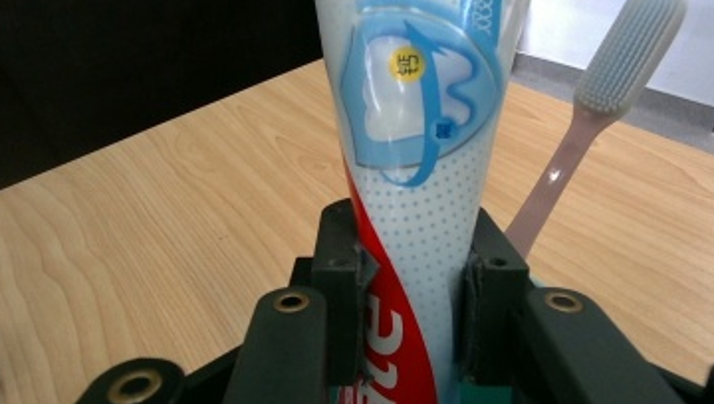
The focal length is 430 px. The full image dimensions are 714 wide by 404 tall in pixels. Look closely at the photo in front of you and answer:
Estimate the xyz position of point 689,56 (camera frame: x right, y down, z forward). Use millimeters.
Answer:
(960, -422, 1232)

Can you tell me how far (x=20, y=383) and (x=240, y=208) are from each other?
5.90 inches

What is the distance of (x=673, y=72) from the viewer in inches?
50.34

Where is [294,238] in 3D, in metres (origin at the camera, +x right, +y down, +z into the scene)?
(-0.039, 0.023, 0.271)

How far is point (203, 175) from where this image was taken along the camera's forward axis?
33.4 cm

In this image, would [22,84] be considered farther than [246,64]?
No

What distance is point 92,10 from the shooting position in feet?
3.156

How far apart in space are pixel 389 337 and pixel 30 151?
1.241 m

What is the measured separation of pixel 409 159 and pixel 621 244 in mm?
219

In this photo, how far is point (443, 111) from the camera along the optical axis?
72 millimetres

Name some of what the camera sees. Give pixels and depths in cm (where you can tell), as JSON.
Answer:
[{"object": "toothbrush", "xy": [597, 119]}, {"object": "toothpaste tube", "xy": [417, 169], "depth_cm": 7.5}]

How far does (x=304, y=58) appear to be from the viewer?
134.2cm

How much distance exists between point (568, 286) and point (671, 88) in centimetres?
143.3

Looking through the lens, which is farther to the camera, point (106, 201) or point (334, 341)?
point (106, 201)

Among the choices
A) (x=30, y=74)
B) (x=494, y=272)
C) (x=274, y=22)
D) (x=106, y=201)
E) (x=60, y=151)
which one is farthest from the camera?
(x=274, y=22)

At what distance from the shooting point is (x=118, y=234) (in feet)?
0.961

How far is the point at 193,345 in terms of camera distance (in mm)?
221

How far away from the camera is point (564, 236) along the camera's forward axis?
0.248 m
